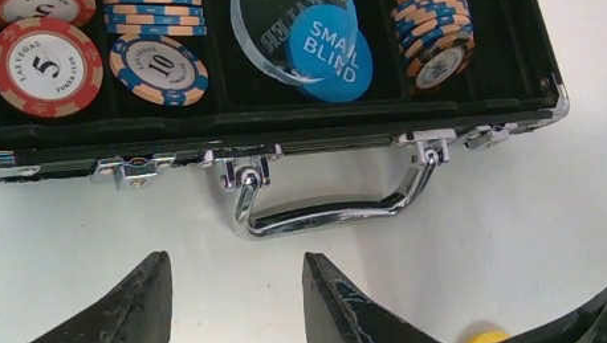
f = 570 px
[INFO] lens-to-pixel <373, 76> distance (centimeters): 29
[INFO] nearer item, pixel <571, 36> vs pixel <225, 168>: pixel <225, 168>
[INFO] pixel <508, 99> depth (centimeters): 30
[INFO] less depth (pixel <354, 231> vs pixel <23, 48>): pixel <23, 48>
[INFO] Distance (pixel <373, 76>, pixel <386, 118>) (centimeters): 5
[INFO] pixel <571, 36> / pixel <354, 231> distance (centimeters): 24
